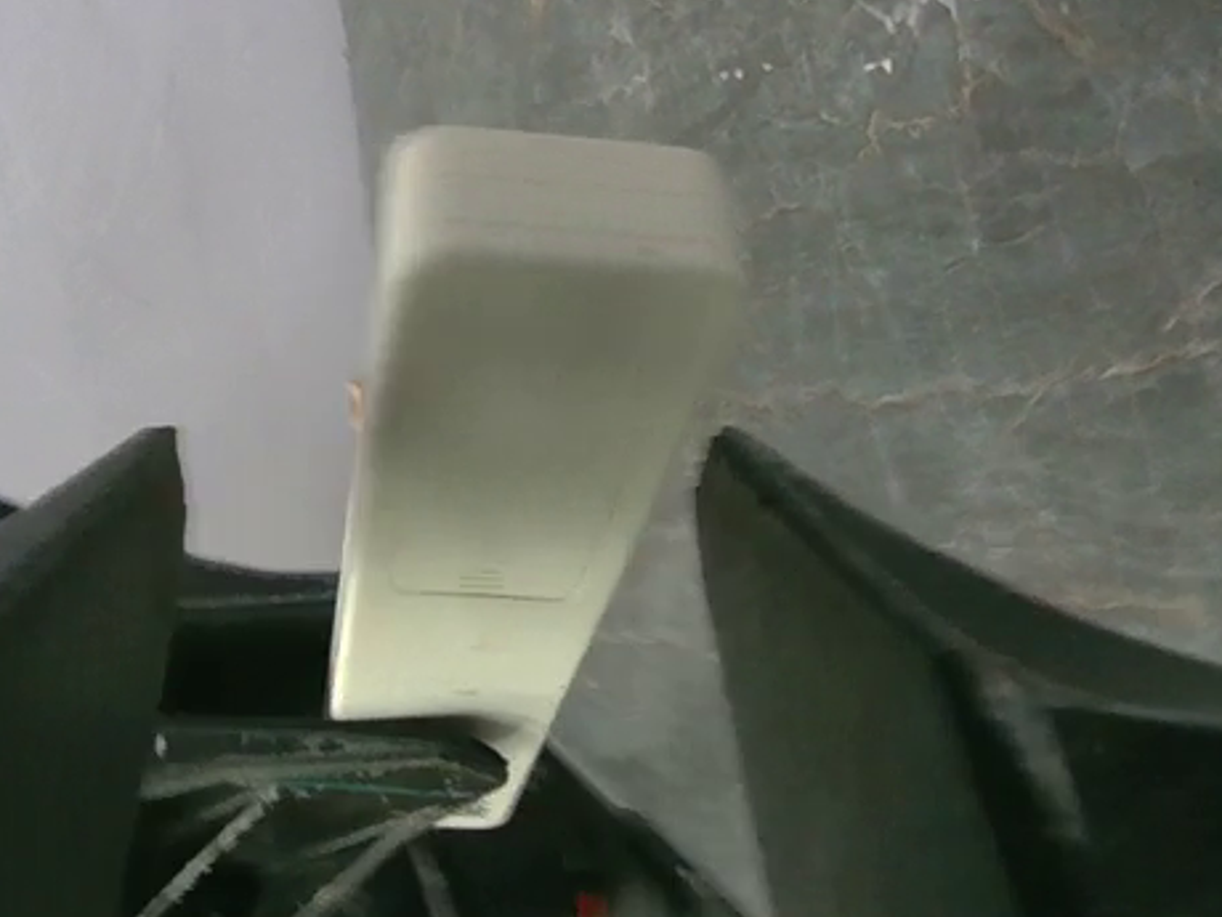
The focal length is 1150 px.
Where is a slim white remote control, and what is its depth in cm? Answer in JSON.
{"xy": [556, 291], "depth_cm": 10.8}
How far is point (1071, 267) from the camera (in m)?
0.236
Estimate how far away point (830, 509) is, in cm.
11.3
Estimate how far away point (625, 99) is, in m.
0.393
